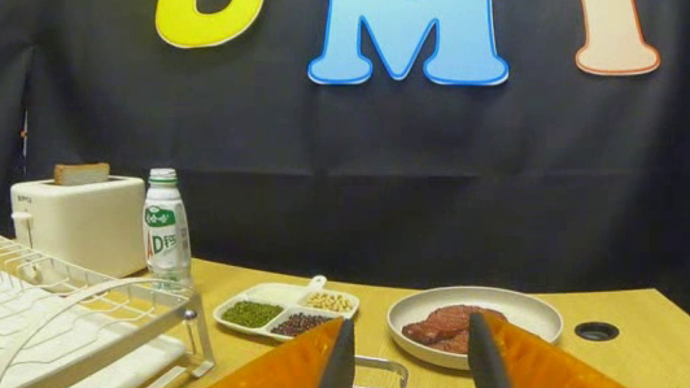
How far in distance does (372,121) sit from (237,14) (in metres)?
0.38

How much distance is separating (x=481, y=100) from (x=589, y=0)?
1.038 ft

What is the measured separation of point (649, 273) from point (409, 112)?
0.57 meters

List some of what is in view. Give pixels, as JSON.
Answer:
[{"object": "white wire rack", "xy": [18, 313]}]

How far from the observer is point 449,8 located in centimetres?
68.3

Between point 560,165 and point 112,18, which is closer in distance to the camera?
point 560,165

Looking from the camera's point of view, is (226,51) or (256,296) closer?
(256,296)

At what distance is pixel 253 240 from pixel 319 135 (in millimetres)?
259

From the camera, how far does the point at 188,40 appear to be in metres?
0.80

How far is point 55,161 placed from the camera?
898 mm

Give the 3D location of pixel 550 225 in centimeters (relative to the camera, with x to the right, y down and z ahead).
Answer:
(34.9, 6.8, 66.8)

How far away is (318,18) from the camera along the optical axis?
738 millimetres

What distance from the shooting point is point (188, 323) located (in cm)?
35.2

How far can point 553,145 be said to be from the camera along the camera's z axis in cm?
65.8

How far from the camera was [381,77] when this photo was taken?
28.32 inches

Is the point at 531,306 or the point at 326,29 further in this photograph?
the point at 326,29

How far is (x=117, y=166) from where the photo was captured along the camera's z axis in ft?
2.81

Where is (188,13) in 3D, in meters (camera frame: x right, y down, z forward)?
(-0.354, -0.429, 0.800)
